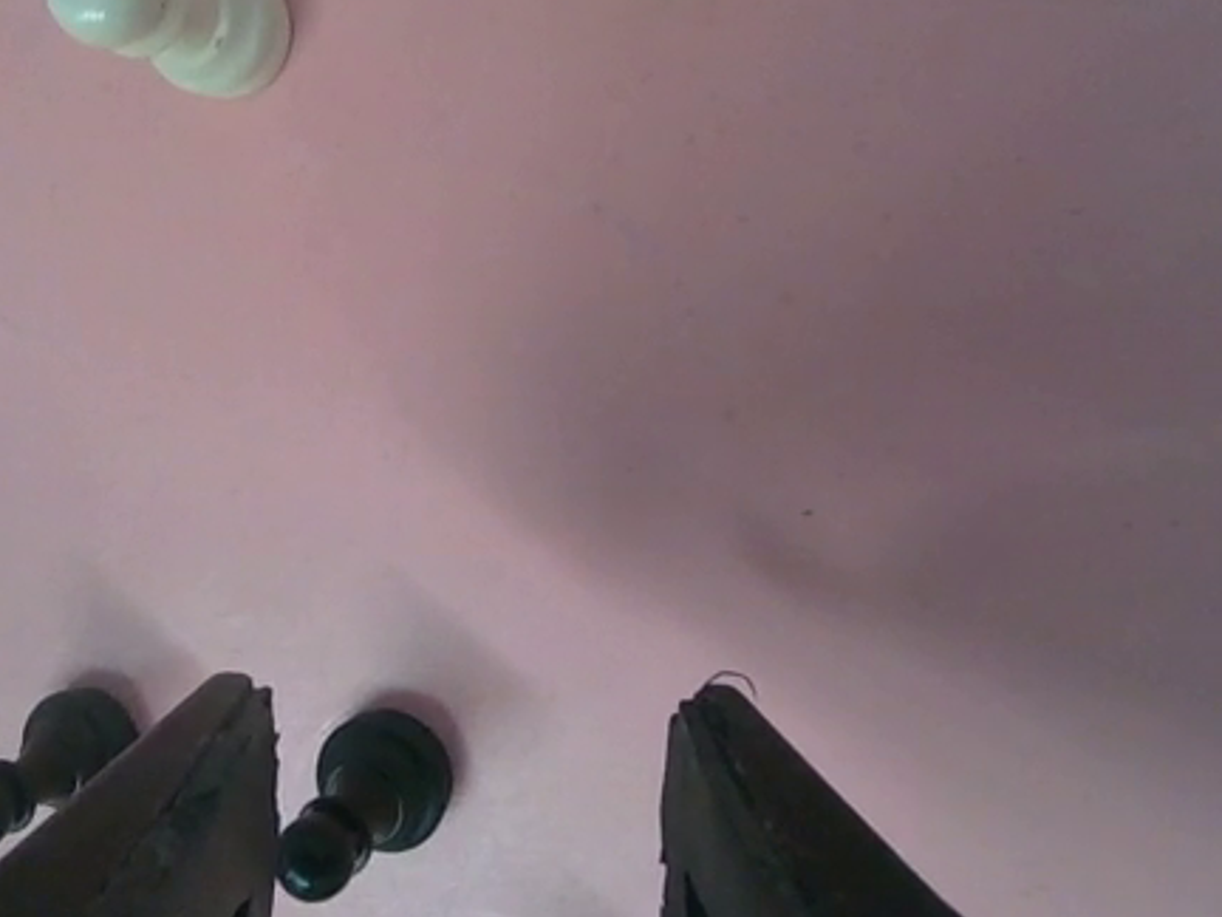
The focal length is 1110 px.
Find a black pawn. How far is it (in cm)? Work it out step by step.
Location: (383, 768)
Edges: (321, 791), (426, 840)
Size in pixels = sqrt((426 - 321)^2 + (840 - 791)^2) = 116 px
Real size: about 1.3 cm
Depth = focal length * real size / size in pixels = 1110 * 1.3 / 116 = 12.4 cm
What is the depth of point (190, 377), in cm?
13.2
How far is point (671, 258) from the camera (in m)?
0.112
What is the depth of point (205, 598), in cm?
13.4
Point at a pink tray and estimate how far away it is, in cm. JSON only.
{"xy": [858, 324], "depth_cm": 10.7}
